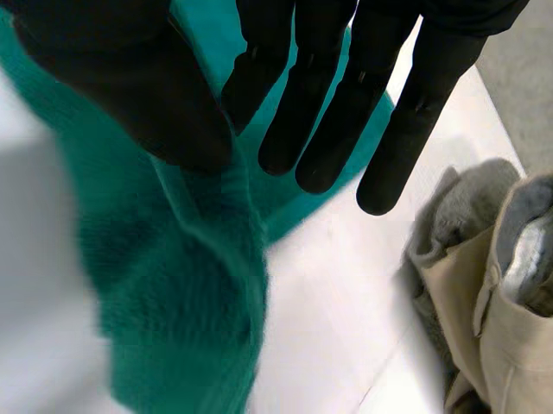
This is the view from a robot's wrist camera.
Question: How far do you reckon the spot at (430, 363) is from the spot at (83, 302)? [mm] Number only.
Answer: 264

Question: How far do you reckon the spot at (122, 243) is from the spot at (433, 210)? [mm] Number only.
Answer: 295

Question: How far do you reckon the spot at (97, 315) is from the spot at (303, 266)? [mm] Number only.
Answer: 123

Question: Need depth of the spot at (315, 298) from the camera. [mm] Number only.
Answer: 222

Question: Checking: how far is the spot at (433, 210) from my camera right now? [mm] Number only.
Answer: 341

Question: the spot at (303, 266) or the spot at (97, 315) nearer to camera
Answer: spot at (97, 315)

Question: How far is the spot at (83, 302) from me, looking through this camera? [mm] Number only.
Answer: 146

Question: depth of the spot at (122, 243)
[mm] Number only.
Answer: 157

